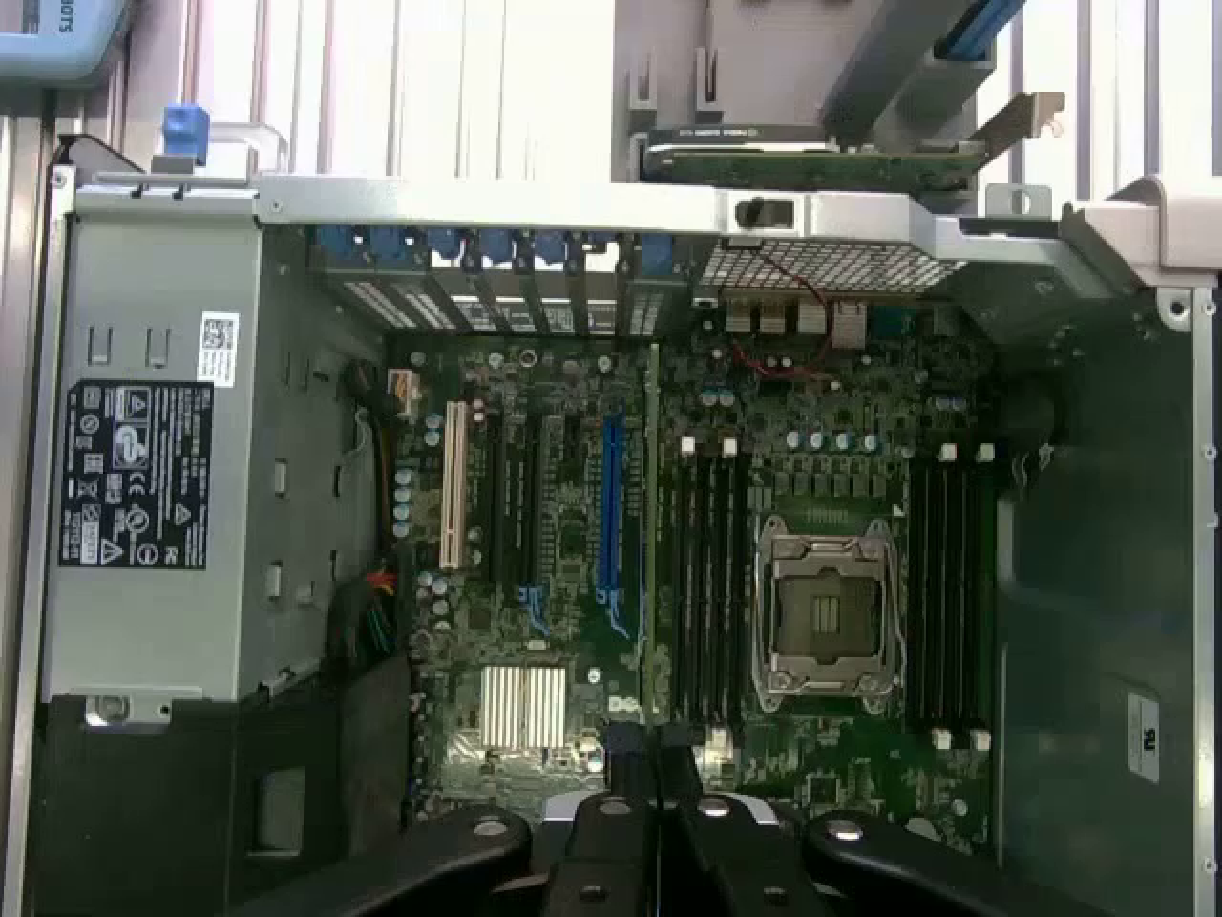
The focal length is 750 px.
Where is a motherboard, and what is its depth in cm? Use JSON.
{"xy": [799, 612], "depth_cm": 39.9}
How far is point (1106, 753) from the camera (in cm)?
30.4
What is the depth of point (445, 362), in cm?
40.8
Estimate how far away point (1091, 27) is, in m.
0.436
